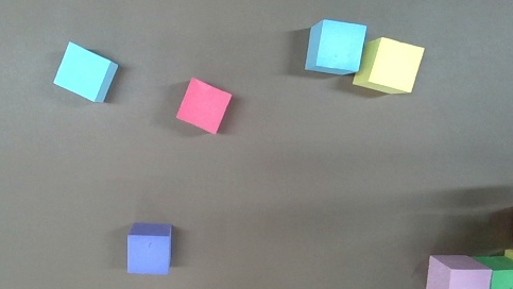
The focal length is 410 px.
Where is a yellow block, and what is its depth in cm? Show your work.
Pixel: (391, 62)
Opposite edges: (362, 58), (416, 73)
Size in the image = √((416 − 362)² + (73 − 58)²) = 56 px
Real size ≈ 7.4 cm
Depth = focal length × real size / size in the image = 410 × 7.4 / 56 = 54.2 cm
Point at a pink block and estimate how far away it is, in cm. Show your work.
Pixel: (204, 103)
Opposite edges: (184, 97), (223, 114)
Size in the image = √((223 − 184)² + (114 − 97)²) = 43 px
Real size ≈ 5.8 cm
Depth = focal length × real size / size in the image = 410 × 5.8 / 43 = 55.3 cm
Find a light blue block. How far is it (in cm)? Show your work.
Pixel: (86, 72)
Opposite edges: (76, 94), (94, 53)
Size in the image = √((94 − 76)² + (94 − 53)²) = 45 px
Real size ≈ 5.9 cm
Depth = focal length × real size / size in the image = 410 × 5.9 / 45 = 53.8 cm
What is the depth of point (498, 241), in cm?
66.8
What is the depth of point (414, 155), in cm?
64.0
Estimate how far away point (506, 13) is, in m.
0.604
